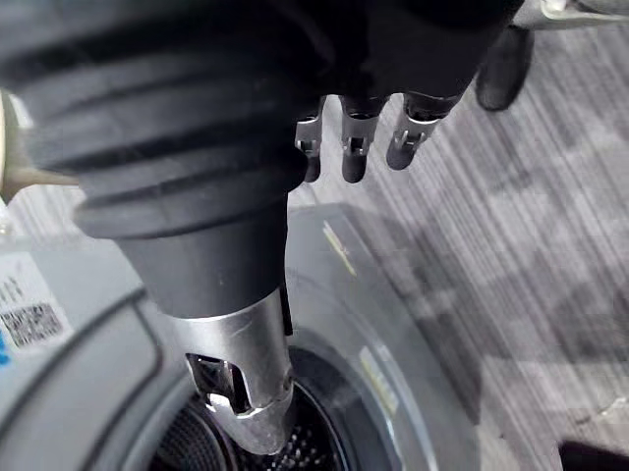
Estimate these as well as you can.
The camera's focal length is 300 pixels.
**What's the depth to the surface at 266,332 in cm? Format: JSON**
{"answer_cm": 6.7}

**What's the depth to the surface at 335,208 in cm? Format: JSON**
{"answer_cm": 61.3}

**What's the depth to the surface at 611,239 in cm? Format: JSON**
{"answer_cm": 45.3}

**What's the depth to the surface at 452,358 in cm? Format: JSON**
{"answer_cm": 59.4}

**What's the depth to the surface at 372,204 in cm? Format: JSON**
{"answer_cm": 60.6}

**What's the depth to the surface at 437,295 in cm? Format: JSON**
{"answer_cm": 58.5}

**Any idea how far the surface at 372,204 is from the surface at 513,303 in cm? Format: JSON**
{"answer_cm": 31.1}

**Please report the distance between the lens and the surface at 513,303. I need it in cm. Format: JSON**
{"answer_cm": 53.0}

